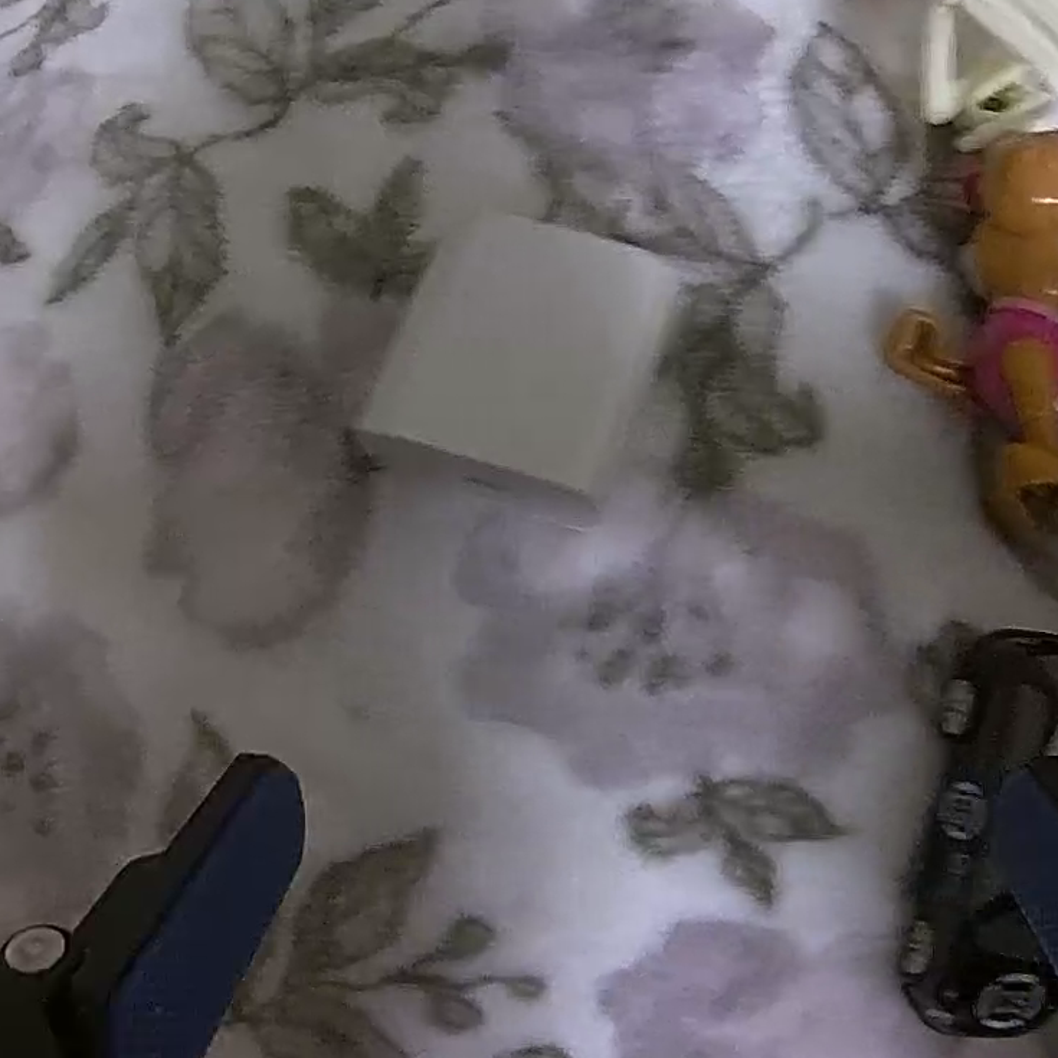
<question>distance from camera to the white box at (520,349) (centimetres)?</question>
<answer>13.3</answer>
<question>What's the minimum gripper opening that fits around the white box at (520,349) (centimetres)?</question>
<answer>4.1</answer>
